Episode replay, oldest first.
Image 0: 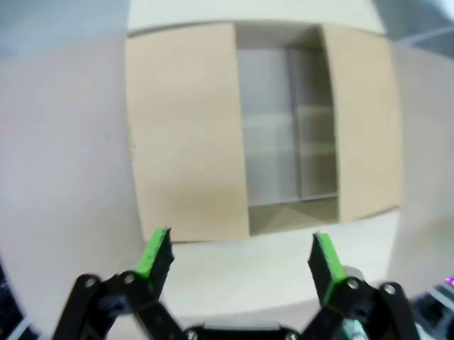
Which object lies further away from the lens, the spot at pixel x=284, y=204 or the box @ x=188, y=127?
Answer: the spot at pixel x=284, y=204
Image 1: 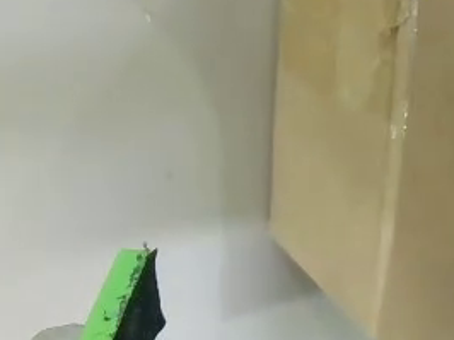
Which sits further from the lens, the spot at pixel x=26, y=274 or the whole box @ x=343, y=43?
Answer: the spot at pixel x=26, y=274
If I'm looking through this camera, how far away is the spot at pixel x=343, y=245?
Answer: 0.254 meters
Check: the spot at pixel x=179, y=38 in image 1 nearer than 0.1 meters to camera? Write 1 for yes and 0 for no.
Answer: 0
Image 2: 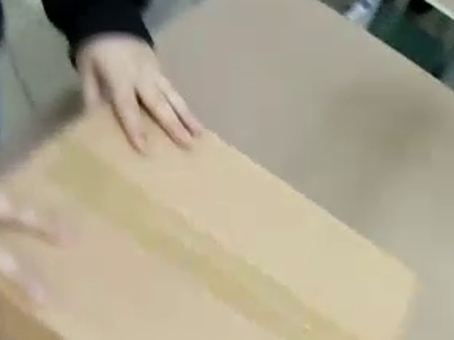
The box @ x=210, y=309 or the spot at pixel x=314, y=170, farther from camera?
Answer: the spot at pixel x=314, y=170
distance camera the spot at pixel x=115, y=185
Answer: 0.496 meters
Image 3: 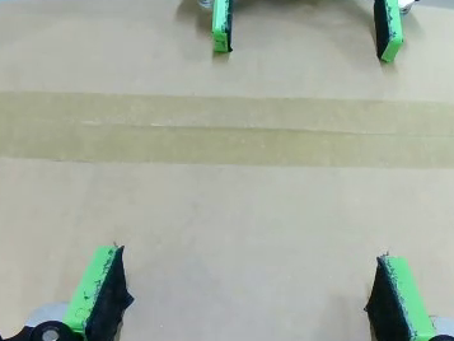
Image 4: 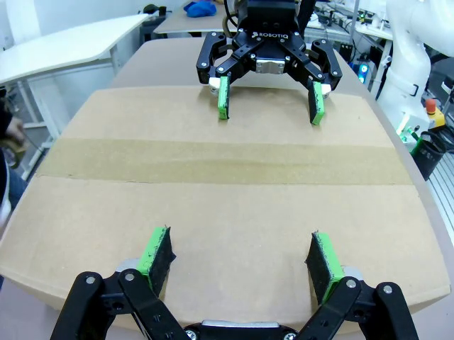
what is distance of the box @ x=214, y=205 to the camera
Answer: 0.172 meters
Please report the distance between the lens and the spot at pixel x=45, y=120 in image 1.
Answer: 0.268 meters
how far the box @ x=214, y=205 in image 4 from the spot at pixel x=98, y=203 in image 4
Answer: 0.085 meters
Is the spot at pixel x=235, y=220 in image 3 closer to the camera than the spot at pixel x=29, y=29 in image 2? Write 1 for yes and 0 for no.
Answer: 1
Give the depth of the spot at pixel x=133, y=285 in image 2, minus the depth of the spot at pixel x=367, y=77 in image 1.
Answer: 0.219 meters
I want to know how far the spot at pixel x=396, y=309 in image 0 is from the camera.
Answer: 0.071 meters
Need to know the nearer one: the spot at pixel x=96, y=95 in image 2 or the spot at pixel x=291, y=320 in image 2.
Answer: the spot at pixel x=291, y=320 in image 2
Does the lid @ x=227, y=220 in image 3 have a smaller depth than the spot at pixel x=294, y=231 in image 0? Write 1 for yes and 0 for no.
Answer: 1
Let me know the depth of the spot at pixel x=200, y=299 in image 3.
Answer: 0.146 meters
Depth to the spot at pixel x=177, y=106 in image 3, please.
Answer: 0.209 meters
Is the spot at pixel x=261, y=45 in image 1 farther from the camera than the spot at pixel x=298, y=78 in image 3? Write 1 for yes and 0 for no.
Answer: 1
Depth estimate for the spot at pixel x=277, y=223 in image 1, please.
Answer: 0.323 meters
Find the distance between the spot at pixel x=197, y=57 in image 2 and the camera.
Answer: 0.796 meters
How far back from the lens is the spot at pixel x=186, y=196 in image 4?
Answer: 0.177 meters
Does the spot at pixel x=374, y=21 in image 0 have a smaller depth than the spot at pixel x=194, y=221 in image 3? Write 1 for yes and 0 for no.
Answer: 0
